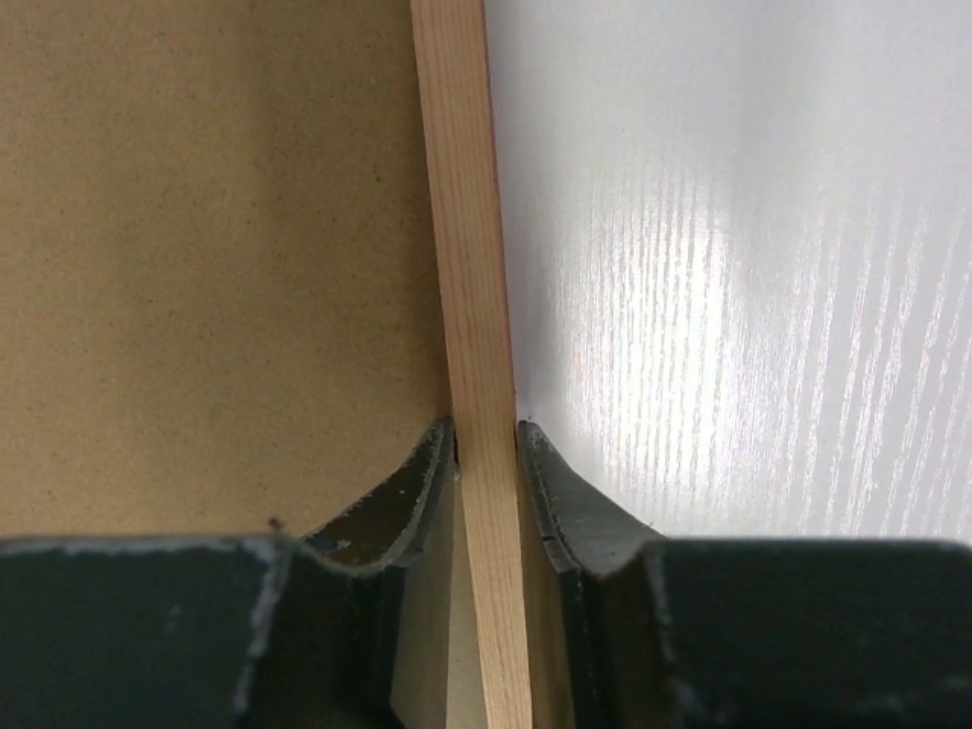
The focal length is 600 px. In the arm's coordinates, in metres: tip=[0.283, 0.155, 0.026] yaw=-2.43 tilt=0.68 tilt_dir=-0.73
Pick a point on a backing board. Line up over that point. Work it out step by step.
Backing board: at (214, 257)
Spot straight below the gripper: (488, 434)
Error right in the picture ≈ -0.069 m
Error up in the picture ≈ 0.045 m
Picture right, in the arm's axes = (cos(yaw), sin(yaw)) = (cos(-2.43), sin(-2.43)) = (-0.757, -0.653)
Picture up, in the arm's axes = (-sin(yaw), cos(yaw)) = (0.653, -0.757)
Move = error right × picture right + error up × picture up = -0.069 × (-0.757, -0.653) + 0.045 × (0.653, -0.757) = (0.082, 0.011) m
New position = tip + move = (0.283, 0.155) + (0.082, 0.011) = (0.365, 0.166) m
Distance to move = √(0.082² + 0.011²) = 0.083 m
Lined up to begin with (within 0.02 m)? 0.083 ≥ 0.02, so no
